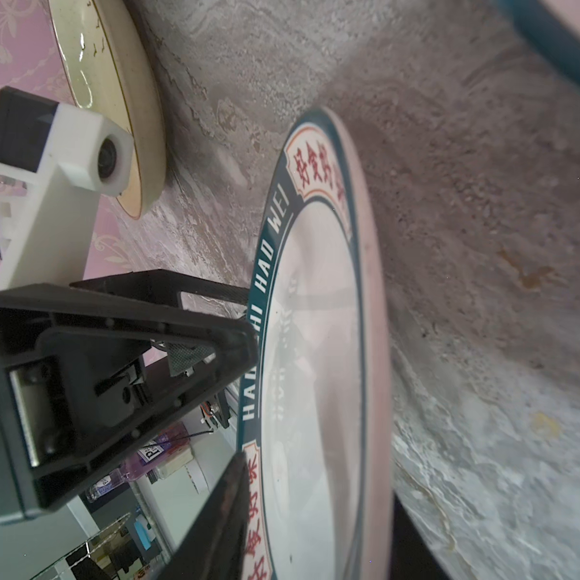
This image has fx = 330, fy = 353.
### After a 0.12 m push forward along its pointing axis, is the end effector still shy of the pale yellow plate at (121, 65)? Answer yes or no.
yes

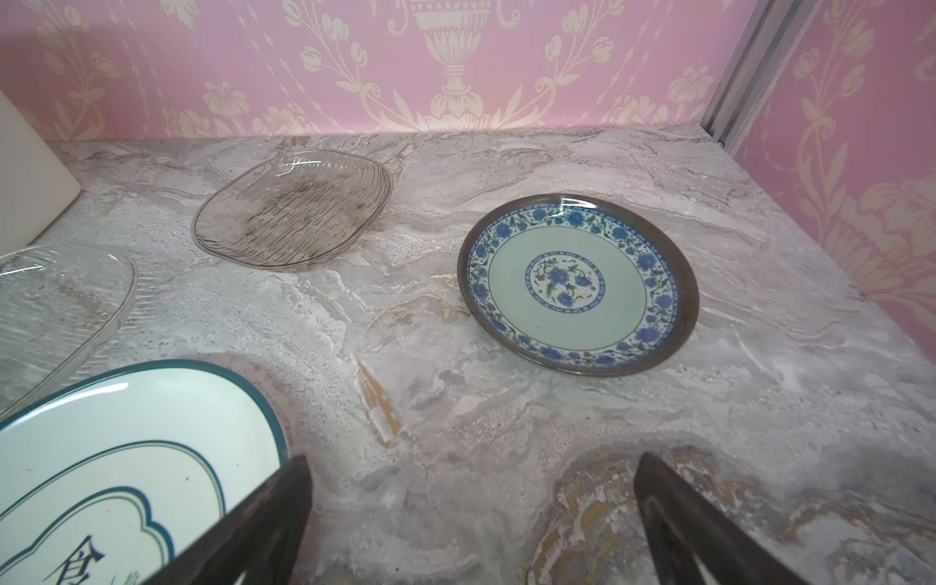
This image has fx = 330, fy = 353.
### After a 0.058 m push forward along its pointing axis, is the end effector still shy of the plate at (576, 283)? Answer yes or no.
yes

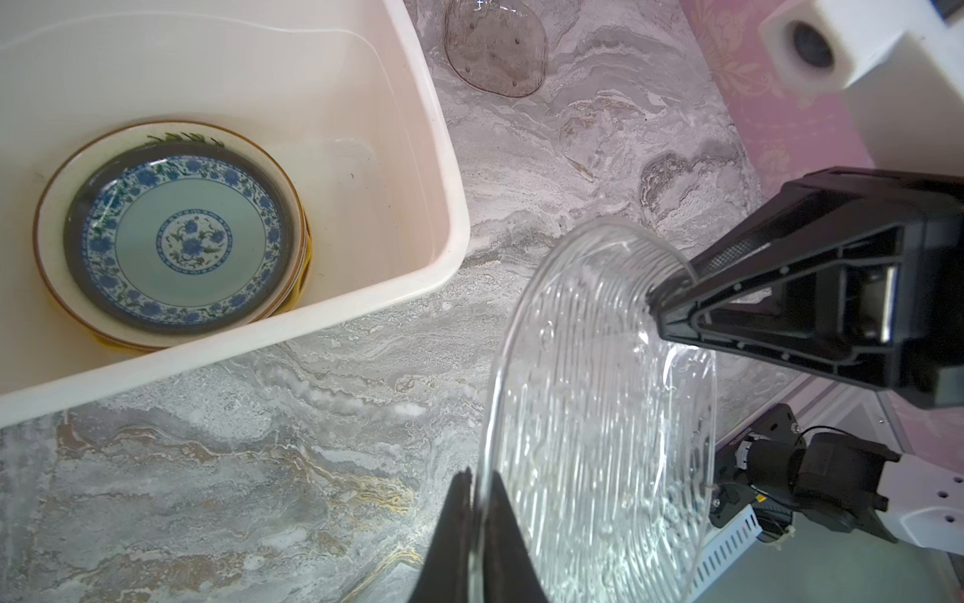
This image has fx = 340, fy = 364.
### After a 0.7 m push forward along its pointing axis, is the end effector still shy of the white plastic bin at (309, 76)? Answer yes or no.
no

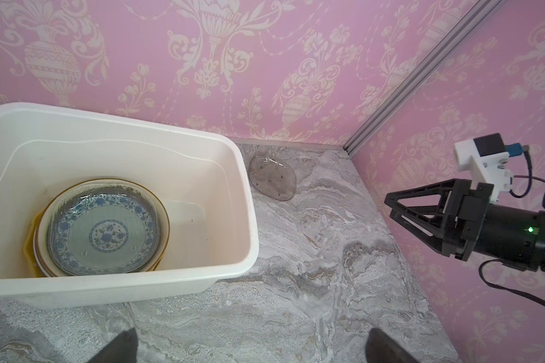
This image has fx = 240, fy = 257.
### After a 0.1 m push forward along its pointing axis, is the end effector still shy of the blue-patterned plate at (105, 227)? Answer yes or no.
yes

